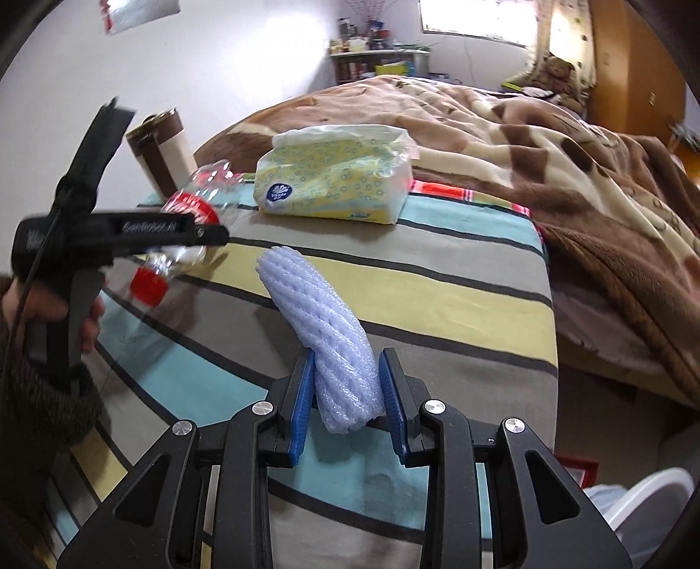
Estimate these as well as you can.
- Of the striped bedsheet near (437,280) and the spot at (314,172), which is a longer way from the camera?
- That would be the spot at (314,172).
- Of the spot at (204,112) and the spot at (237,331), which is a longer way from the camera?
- That would be the spot at (204,112).
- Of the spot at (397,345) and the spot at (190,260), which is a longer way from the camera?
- That would be the spot at (190,260).
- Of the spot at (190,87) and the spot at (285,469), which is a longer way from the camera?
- That would be the spot at (190,87).
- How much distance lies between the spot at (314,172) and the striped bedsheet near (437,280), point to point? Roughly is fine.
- The distance is about 6 inches.
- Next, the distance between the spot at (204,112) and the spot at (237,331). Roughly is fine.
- About 56 inches.
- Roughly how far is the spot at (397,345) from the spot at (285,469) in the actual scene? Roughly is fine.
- My estimate is 4 inches.
